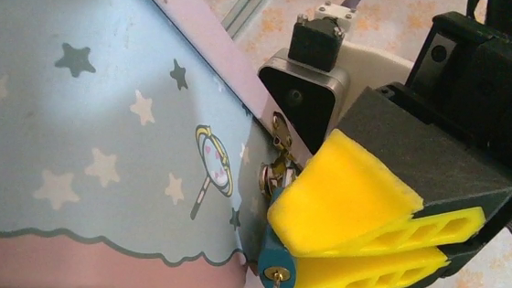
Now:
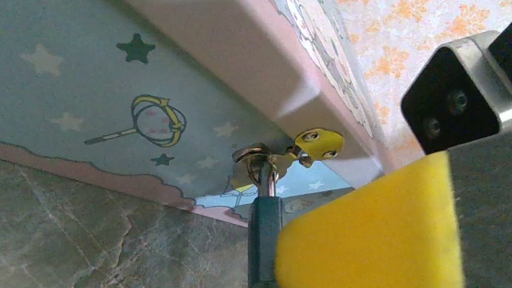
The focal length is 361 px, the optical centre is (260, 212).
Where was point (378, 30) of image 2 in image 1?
hidden
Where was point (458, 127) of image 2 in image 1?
hidden
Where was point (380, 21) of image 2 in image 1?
hidden
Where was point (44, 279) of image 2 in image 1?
out of view
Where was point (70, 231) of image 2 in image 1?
out of view
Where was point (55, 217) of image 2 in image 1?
out of view
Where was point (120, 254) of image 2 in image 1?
out of view
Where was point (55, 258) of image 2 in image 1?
out of view
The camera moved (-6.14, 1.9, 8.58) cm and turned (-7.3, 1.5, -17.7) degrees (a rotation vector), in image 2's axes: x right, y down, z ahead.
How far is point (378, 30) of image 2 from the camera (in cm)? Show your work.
In image 1: hidden, so can't triangulate
Depth ≈ 62.4 cm
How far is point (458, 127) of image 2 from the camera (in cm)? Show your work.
In image 1: hidden, so can't triangulate
Depth ≈ 13.7 cm
